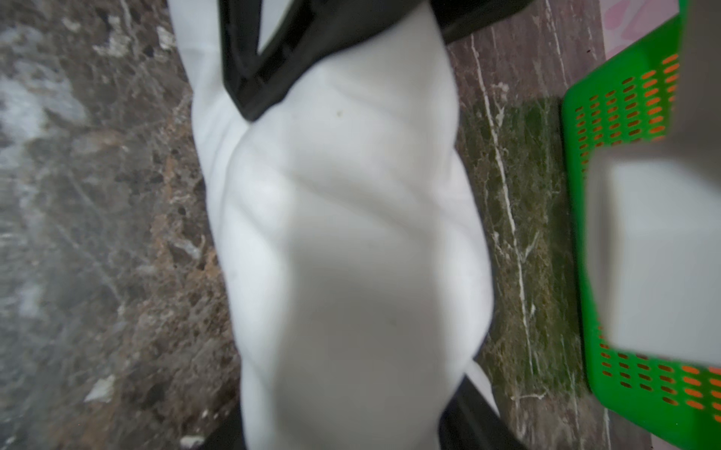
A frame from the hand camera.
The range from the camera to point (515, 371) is 190 mm.
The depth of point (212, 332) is 96 mm.
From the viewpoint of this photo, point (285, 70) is 69 mm away.
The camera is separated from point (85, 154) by 83 mm.
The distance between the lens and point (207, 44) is 95 mm.
